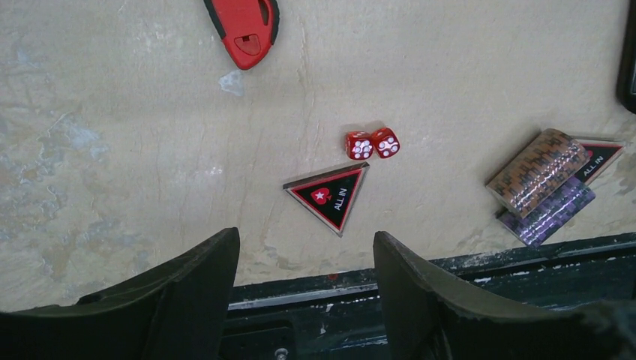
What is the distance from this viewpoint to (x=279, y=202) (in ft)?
0.881

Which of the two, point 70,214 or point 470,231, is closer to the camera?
point 70,214

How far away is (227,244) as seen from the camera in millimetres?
128

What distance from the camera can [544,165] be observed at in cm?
25.7

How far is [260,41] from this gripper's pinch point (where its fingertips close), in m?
0.123

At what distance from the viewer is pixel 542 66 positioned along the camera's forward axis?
0.837 feet

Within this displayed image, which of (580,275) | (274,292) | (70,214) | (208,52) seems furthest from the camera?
(580,275)

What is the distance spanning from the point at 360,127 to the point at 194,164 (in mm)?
130

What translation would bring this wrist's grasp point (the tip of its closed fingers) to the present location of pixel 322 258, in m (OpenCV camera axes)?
(0.007, 0.047, 0.153)

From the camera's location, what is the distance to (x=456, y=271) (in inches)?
13.30

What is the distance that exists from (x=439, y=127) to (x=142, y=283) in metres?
0.240

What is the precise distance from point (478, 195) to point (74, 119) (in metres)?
0.328

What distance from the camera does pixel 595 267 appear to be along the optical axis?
0.367 metres

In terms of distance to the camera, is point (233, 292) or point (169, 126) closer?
point (169, 126)

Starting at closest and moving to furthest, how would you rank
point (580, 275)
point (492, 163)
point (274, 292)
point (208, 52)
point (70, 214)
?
point (208, 52)
point (70, 214)
point (492, 163)
point (274, 292)
point (580, 275)

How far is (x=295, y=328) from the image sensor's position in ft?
1.076

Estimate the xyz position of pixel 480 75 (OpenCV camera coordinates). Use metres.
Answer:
(0.123, -0.082, 0.250)

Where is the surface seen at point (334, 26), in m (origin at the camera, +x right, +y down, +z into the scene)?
(0.009, -0.105, 0.219)

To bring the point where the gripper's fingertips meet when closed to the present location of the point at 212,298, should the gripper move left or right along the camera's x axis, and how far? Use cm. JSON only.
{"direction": "left", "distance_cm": 3.0}

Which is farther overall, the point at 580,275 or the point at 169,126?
the point at 580,275

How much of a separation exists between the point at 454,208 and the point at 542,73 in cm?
13.2

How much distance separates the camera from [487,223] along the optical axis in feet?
1.038

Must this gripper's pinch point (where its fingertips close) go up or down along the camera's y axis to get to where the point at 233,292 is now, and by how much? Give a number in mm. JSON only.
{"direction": "down", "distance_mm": 80}

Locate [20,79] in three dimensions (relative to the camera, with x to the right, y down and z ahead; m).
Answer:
(-0.189, -0.064, 0.201)

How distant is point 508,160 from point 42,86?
35.9cm

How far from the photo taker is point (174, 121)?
0.228 m

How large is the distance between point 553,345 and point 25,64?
0.921 feet
